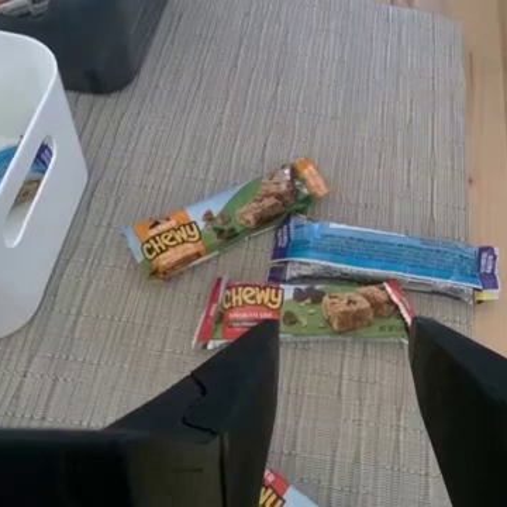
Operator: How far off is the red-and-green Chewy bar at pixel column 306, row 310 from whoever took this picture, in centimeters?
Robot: About 23.5 cm.
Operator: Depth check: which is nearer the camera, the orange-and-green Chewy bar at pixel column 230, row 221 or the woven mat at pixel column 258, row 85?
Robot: The orange-and-green Chewy bar.
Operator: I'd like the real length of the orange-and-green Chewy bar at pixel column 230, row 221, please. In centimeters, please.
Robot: About 12.0 cm.
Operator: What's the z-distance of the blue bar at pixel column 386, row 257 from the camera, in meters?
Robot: About 0.252 m.
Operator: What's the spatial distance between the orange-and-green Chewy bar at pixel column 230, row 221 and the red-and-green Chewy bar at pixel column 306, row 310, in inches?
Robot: About 2.6 in.
